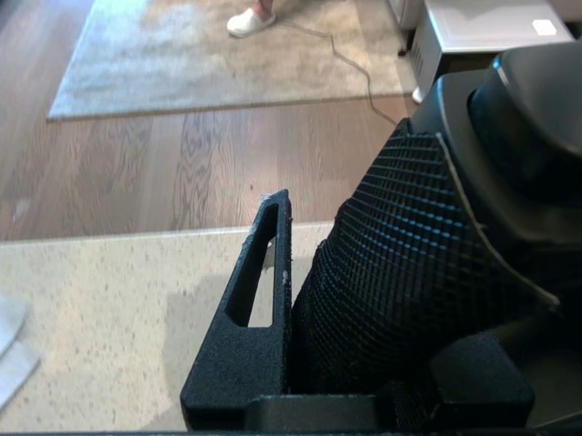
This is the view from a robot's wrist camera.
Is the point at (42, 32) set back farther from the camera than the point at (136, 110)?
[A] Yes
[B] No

[A]

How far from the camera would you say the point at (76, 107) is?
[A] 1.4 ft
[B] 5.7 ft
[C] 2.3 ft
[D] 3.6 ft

[B]

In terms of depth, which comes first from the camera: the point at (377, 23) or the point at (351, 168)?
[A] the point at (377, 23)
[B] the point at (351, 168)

[B]

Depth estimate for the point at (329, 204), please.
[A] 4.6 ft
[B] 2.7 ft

[A]

